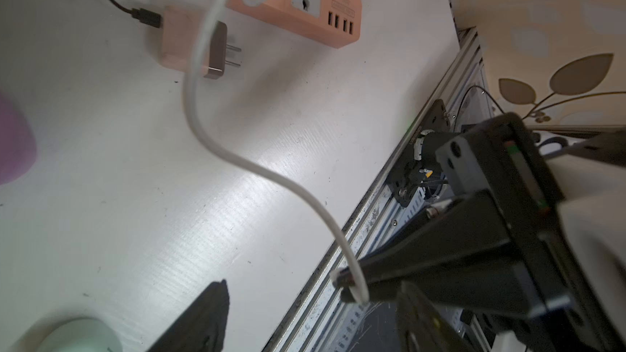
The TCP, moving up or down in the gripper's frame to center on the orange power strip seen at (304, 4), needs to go 0.106 m up.
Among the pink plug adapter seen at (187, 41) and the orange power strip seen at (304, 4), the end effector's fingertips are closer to the pink plug adapter.
